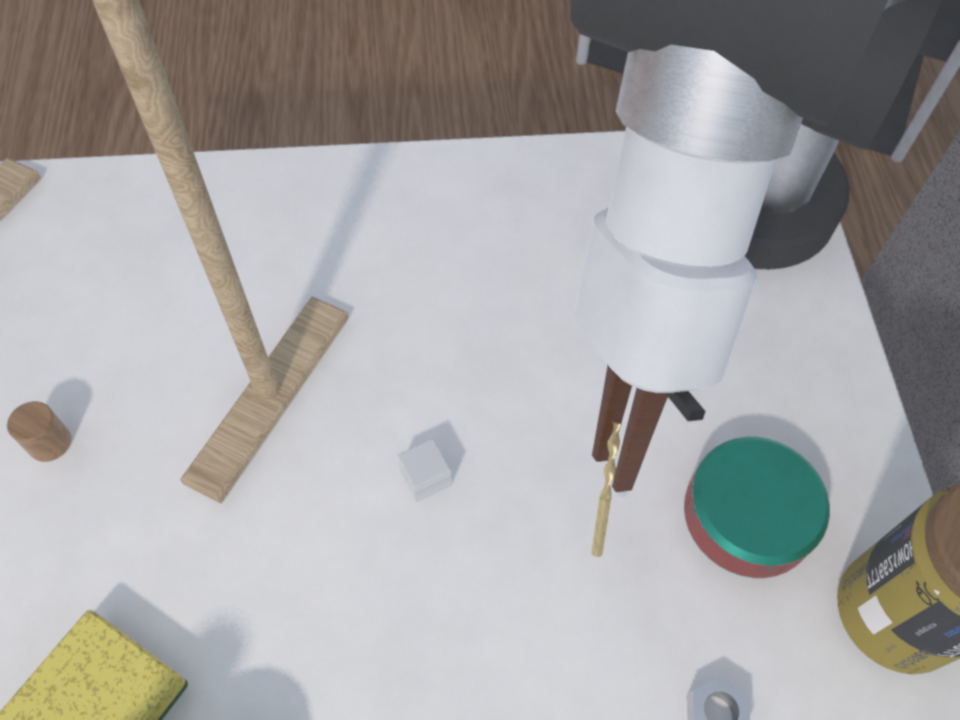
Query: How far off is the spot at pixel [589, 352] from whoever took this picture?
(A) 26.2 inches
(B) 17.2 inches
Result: A
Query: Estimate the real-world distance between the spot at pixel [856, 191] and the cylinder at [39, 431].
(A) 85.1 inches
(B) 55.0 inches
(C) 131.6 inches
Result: B
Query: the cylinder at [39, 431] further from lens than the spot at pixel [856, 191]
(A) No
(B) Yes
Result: A
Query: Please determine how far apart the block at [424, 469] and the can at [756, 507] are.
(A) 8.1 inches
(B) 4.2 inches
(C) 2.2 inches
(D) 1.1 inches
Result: A
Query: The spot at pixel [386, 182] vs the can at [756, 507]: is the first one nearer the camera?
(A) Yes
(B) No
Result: B
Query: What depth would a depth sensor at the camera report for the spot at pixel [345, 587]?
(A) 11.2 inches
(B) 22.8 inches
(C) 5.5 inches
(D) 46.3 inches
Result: B
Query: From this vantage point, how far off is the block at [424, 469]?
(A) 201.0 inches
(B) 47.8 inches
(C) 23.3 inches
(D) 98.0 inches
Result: C
